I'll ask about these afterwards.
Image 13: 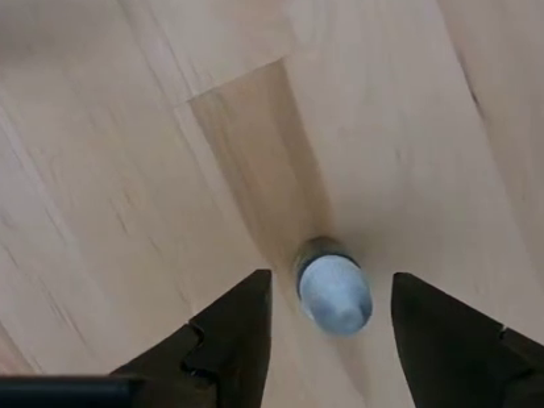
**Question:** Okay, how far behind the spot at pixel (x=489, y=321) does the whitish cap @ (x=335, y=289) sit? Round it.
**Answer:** approx. 0.02 m

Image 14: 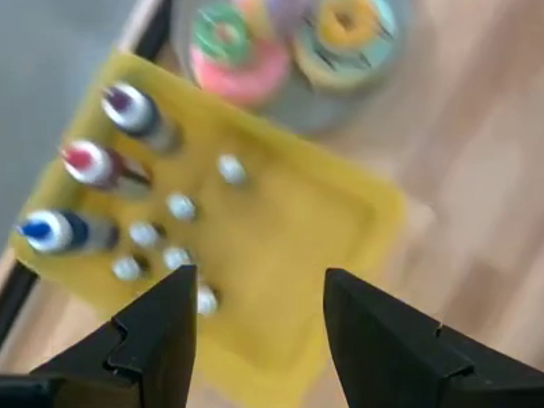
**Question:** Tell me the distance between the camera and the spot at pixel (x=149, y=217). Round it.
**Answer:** approx. 0.39 m

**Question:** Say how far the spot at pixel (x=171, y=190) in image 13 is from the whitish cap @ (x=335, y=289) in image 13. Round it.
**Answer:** approx. 0.06 m

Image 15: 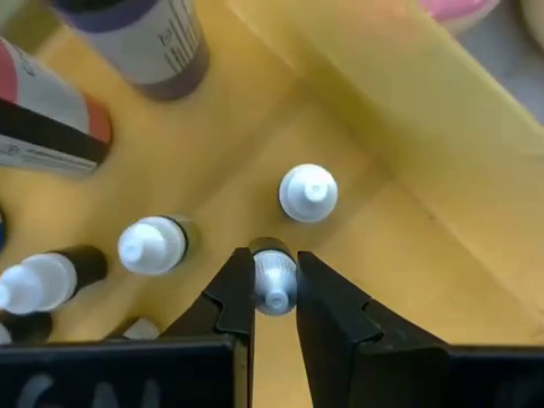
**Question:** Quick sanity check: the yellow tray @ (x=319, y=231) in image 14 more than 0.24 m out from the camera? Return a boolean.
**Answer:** true

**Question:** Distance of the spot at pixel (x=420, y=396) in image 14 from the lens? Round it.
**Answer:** approx. 0.07 m

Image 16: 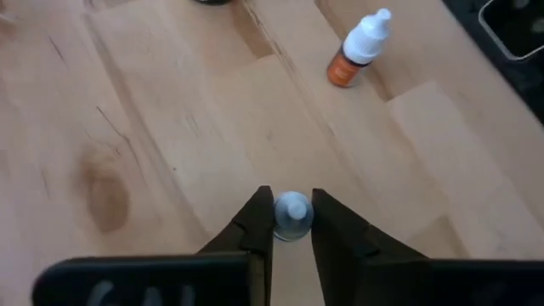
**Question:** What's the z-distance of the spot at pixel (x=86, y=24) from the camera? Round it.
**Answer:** approx. 0.15 m

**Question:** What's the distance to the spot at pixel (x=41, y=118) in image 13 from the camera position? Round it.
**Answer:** approx. 0.13 m

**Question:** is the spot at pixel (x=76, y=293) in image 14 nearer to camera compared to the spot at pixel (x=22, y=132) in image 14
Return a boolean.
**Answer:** true

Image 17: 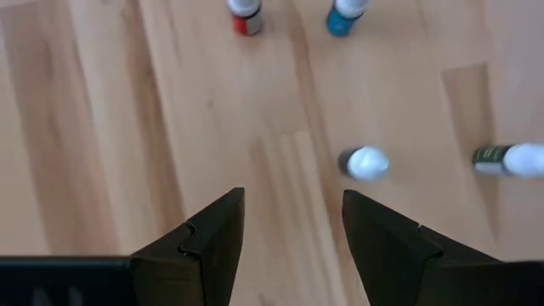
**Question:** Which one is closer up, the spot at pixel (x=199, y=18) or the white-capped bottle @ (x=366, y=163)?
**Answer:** the white-capped bottle @ (x=366, y=163)

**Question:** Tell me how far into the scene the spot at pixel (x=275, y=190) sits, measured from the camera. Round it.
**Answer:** approx. 0.17 m

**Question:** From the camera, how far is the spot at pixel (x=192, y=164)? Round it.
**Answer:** approx. 0.17 m

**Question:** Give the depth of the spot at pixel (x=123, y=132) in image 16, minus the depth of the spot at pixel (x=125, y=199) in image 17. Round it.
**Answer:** -0.03 m

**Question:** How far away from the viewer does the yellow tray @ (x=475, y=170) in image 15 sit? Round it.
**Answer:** approx. 0.11 m

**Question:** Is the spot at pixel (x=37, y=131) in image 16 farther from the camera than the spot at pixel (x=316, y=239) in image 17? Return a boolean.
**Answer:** false

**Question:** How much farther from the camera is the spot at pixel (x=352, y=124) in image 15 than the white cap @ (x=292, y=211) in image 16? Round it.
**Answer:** 0.05 m

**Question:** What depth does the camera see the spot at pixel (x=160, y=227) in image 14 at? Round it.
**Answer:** approx. 0.38 m

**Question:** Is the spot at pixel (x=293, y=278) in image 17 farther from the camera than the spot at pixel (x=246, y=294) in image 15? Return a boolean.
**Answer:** true

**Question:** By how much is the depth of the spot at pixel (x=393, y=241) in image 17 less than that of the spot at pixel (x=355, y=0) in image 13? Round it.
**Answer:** 0.05 m

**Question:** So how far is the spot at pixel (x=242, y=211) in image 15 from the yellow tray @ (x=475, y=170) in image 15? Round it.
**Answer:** approx. 0.08 m

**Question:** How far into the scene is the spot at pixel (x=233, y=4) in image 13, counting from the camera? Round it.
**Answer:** approx. 0.12 m

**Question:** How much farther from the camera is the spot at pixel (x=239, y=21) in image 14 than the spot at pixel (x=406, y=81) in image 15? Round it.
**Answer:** 0.25 m

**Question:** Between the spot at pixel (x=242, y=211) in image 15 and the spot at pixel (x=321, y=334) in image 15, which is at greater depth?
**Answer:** the spot at pixel (x=242, y=211) in image 15

